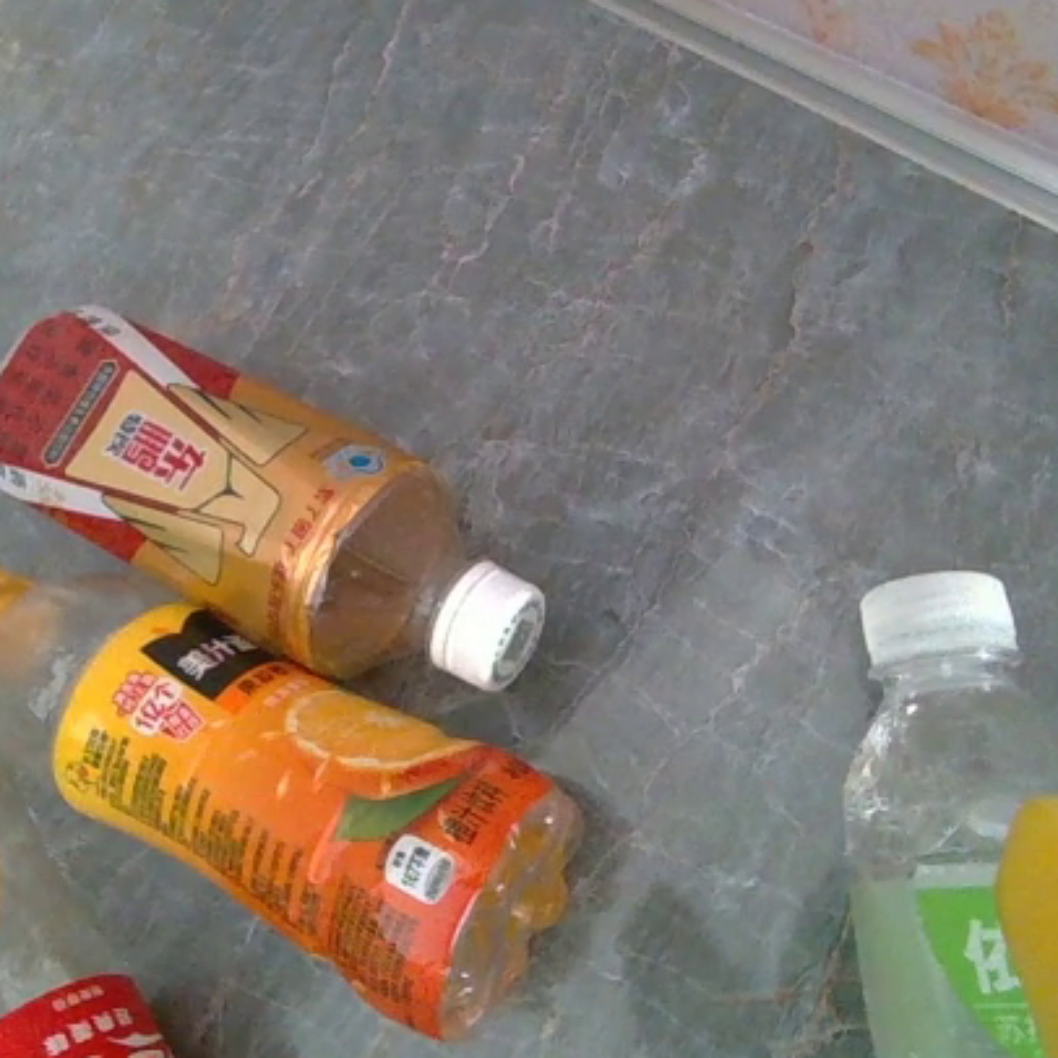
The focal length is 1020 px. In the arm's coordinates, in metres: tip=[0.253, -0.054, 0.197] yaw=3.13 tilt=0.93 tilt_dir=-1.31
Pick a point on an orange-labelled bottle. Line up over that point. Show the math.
Orange-labelled bottle: at (405, 845)
Spot straight below the gripper: (751, 888)
Gap right in the image ≈ -0.064 m
Gap up in the image ≈ 0.007 m
Image right, in the arm's axes = (cos(yaw), sin(yaw)) = (cos(3.13), sin(3.13)) = (-1.000, 0.012)
Image up, in the arm's axes = (-sin(yaw), cos(yaw)) = (-0.012, -1.000)
Move = gap right · image right + gap up · image up = -0.064 · (-1.000, 0.012) + 0.007 · (-0.012, -1.000) = (0.064, -0.008) m
Goal = tip + move = (0.253, -0.054) + (0.064, -0.008) = (0.317, -0.062) m
Length of the move = √(0.064² + (-0.008)²) = 0.064 m
Lined up before moving (within 0.02 m)? 0.064 ≥ 0.02, so no
